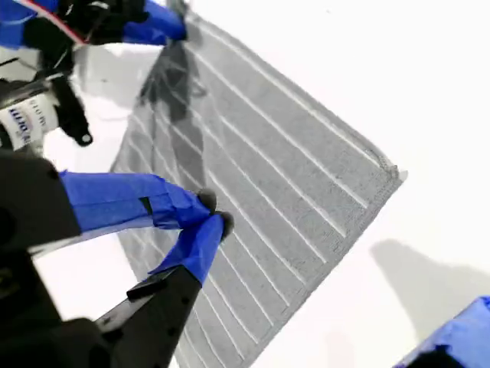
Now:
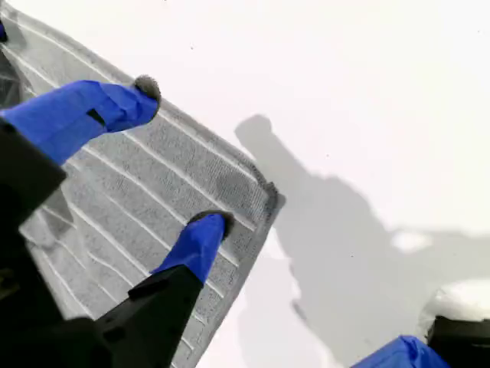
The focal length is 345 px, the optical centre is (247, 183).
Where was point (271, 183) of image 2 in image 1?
[394, 166]
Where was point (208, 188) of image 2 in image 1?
[331, 168]
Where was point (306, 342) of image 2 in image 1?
[406, 308]
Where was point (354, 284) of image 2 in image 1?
[462, 258]
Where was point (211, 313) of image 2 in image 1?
[314, 276]
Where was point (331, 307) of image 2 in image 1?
[436, 278]
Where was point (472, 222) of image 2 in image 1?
out of view
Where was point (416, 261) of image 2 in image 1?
out of view
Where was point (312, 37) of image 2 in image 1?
[453, 42]
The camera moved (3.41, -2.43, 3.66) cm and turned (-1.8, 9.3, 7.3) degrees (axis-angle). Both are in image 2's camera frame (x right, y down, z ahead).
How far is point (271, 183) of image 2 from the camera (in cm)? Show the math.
In image 1: (394, 166)
Lens distortion: small
Without the rotation = (394, 166) rotated by (1.8, -9.3, -7.3) degrees = (328, 142)
Parallax in x = 328 - 271 = 57 px
Pixels from centre = 328 - 247 = 81 px
Depth = (focal length * move right - pixels from centre * move ahead) / parallax = (345 * 3.41 - 81 * 3.66) / 57 = (1176.45 - 296.46) / 57 = 879.99 / 57 = 15.4 cm
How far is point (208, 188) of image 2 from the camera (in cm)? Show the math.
In image 1: (331, 168)
Lens distortion: small
Without the rotation = (331, 168) rotated by (1.8, -9.3, -7.3) degrees = (271, 151)
Parallax in x = 271 - 208 = 63 px
Pixels from centre = 271 - 247 = 24 px
Depth = (focal length * move right - pixels from centre * move ahead) / parallax = (345 * 3.41 - 24 * 3.66) / 63 = (1176.45 - 87.84) / 63 = 1088.61 / 63 = 17.3 cm
